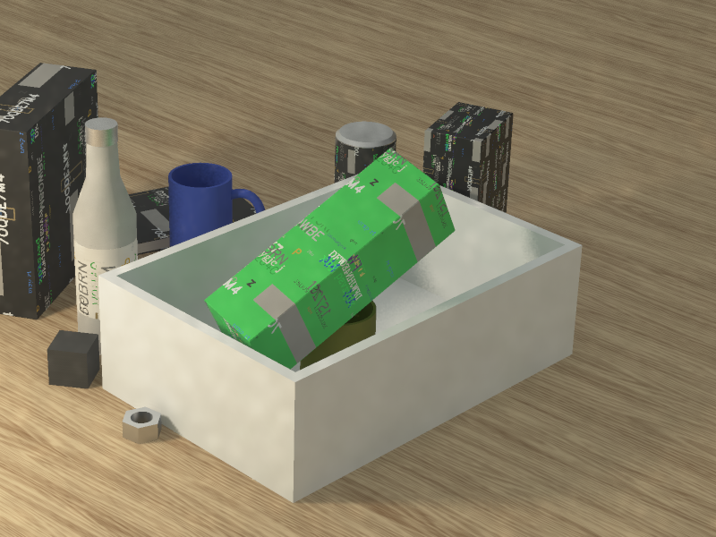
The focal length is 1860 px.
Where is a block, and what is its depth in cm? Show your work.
Pixel: (73, 359)
Endpoints: (70, 387), (76, 332)
Size in pixels = √((76 − 70)² + (387 − 332)²) = 55 px
Actual size ≈ 5.2 cm
Depth = focal length × actual size ÷ size in pixels = 1860 × 5.2 ÷ 55 = 175.9 cm
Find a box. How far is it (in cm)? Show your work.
Pixel: (334, 261)
Endpoints: (238, 341), (434, 181)
Size in pixels = √((434 − 238)² + (341 − 181)²) = 253 px
Actual size ≈ 22.6 cm
Depth = focal length × actual size ÷ size in pixels = 1860 × 22.6 ÷ 253 = 166.2 cm
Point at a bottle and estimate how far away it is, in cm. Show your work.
Pixel: (101, 222)
Endpoints: (73, 237), (136, 234)
Size in pixels = √((136 − 73)² + (237 − 234)²) = 63 px
Actual size ≈ 5.9 cm
Depth = focal length × actual size ÷ size in pixels = 1860 × 5.9 ÷ 63 = 174.2 cm
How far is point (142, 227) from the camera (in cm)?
202.8
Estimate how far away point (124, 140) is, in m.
2.274
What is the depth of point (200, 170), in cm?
197.3
